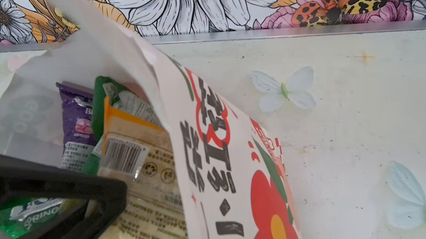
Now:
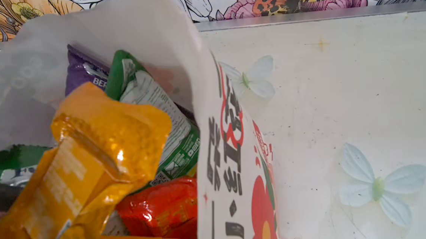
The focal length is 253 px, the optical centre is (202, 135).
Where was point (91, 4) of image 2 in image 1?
[131, 10]
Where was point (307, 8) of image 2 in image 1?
[348, 20]
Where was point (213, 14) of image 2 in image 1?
[250, 23]
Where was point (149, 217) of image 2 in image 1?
hidden
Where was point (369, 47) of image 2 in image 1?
[416, 62]
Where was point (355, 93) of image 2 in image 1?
[402, 109]
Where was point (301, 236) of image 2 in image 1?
out of view
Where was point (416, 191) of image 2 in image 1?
out of view
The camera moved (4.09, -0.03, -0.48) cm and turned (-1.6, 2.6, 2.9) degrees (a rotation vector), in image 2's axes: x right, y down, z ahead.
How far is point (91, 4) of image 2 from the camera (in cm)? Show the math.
In image 1: (131, 10)
Lens distortion: small, but non-square pixels can throw off triangulation
Estimated depth ≈ 49.8 cm
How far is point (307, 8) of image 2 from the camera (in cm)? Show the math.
In image 1: (348, 20)
Lens distortion: small, but non-square pixels can throw off triangulation
Estimated depth ≈ 48.9 cm
